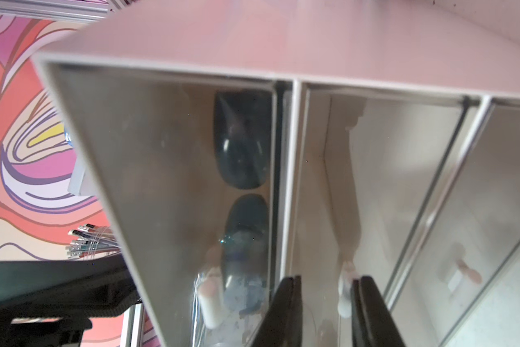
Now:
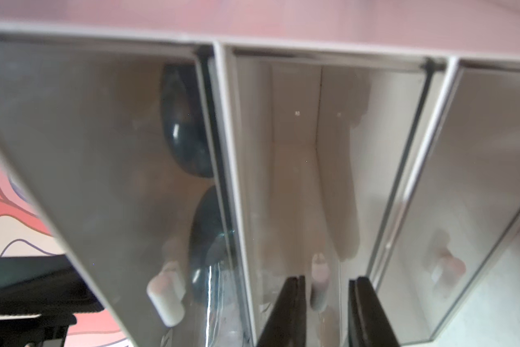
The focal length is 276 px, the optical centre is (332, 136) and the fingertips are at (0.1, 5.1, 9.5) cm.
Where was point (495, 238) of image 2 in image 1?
[507, 253]
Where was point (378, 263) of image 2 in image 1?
[398, 277]
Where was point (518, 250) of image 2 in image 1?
out of view
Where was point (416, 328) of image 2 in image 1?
[424, 338]
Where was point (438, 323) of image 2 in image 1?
[447, 332]
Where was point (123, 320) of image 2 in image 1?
[161, 324]
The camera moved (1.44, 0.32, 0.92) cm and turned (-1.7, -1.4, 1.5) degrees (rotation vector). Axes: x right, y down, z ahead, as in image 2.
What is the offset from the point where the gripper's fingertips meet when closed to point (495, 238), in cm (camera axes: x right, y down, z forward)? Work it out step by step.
In image 1: (507, 253)
Lens distortion: small
With the camera's turn undone = (507, 253) rotated by (1.7, 1.4, -1.5) degrees = (517, 241)
Shift in x = 517 - 495 = 22 px
Pixels from centre = 517 - 332 = 185 px
Depth = (focal length * move right - pixels from centre * move ahead) / shift = (276 * 1.44 - 185 * 0.92) / 22 = (397.44 - 170.2) / 22 = 227.24 / 22 = 10.3 cm
Right of the camera: about 6.1 cm
Down from the camera: about 3.6 cm
From the fingertips = (right, down, depth) - fingertips = (6.1, 3.6, 10.3) - (0.1, 5.1, 9.5) = (6.0, -1.5, 0.8) cm
Between the fingers? no
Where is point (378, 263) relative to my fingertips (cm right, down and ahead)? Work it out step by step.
In image 1: (398, 277)
Lens distortion: small
With the camera's turn undone = (398, 277) rotated by (1.7, 1.4, -1.5) degrees = (408, 266)
Shift in x = 408 - 378 = 30 px
Pixels from centre = 408 - 332 = 76 px
Depth = (focal length * move right - pixels from centre * move ahead) / shift = (276 * 1.44 - 76 * 0.92) / 30 = (397.44 - 69.92) / 30 = 327.52 / 30 = 10.9 cm
Right of the camera: about 1.8 cm
Down from the camera: about 4.7 cm
From the fingertips = (right, down, depth) - fingertips = (1.8, 4.7, 10.9) - (0.1, 5.1, 9.5) = (1.7, -0.4, 1.4) cm
Between the fingers? maybe
